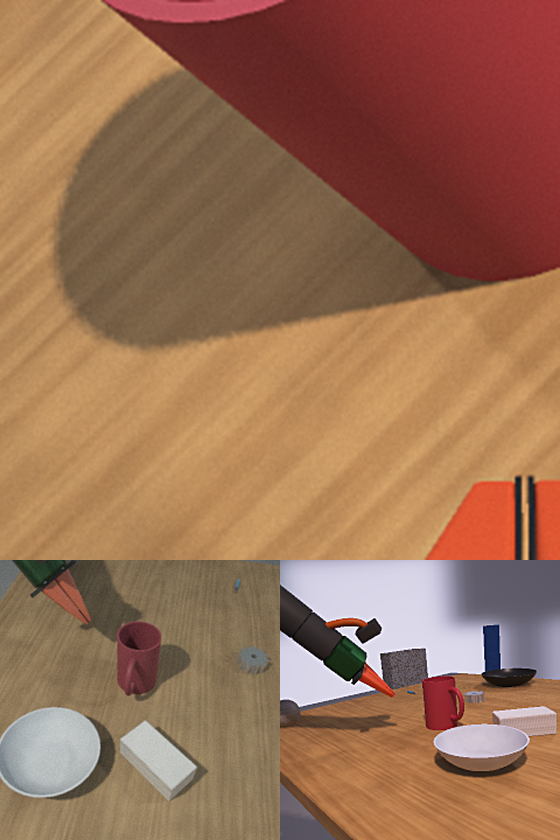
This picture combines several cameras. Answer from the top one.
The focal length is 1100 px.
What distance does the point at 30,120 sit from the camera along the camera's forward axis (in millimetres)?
310

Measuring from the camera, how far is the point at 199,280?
10.32 inches

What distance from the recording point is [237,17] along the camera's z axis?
0.141 m

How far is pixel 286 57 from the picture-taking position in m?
0.148

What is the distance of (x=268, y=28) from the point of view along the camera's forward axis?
0.142 meters

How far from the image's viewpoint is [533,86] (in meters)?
0.167

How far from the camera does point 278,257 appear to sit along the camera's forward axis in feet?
0.829

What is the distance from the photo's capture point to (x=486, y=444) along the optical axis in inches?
8.32

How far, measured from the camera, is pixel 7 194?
0.304 metres
